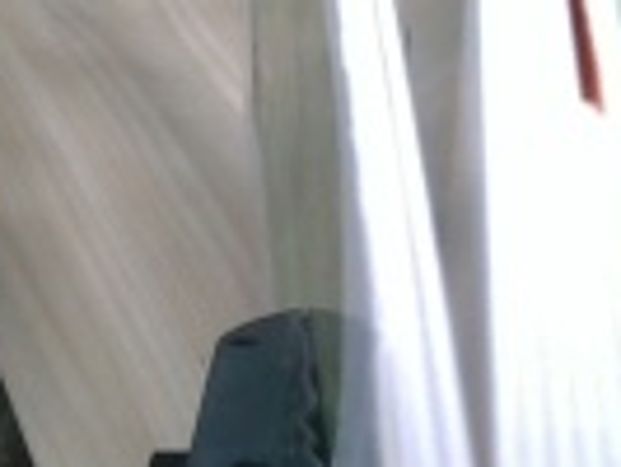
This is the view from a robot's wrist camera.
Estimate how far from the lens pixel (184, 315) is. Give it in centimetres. 22.3 centimetres
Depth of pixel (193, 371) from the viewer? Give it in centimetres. 21.0 centimetres
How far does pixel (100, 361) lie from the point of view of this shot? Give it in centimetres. 21.7 centimetres
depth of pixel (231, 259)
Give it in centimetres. 23.3 centimetres
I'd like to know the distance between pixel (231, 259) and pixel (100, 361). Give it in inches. 1.5 inches
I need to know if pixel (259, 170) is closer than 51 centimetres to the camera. yes
